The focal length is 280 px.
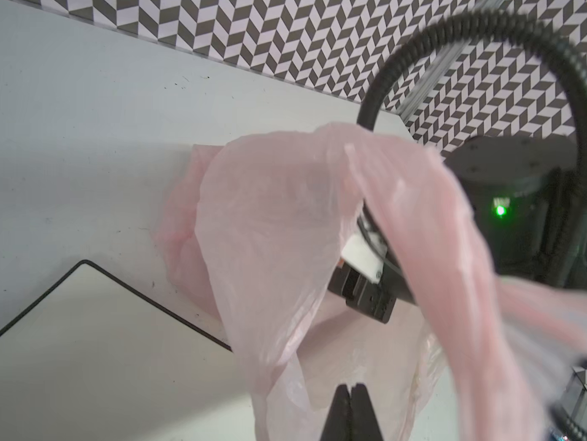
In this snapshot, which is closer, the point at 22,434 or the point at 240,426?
the point at 22,434

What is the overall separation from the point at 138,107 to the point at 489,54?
0.709 m

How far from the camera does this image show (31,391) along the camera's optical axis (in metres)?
0.215

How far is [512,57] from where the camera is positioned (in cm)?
56.3

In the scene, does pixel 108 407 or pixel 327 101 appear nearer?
pixel 108 407

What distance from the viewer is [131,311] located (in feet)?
0.853

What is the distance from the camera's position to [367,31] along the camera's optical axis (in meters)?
0.573

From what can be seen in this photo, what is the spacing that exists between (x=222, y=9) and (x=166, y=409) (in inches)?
19.83

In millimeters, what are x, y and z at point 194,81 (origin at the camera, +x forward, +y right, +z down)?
(457, -139, -190)

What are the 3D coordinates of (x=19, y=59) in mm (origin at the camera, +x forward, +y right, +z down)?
(357, -279, -155)

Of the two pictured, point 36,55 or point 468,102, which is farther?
point 468,102

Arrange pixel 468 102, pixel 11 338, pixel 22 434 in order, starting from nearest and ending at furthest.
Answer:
1. pixel 22 434
2. pixel 11 338
3. pixel 468 102

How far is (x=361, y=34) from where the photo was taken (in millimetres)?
573

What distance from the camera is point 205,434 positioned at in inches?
9.10

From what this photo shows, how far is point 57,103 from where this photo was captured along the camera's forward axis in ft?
1.140

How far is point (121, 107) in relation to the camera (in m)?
0.379

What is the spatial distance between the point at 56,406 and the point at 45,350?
37 millimetres

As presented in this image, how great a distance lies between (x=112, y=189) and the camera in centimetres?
31.7

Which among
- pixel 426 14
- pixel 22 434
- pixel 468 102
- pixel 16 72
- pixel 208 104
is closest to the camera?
pixel 22 434

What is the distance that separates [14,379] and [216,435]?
0.451 ft

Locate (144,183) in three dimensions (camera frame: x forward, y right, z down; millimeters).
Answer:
(336, -155, -36)

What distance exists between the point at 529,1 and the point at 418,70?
0.239 meters

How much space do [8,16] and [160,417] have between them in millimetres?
426
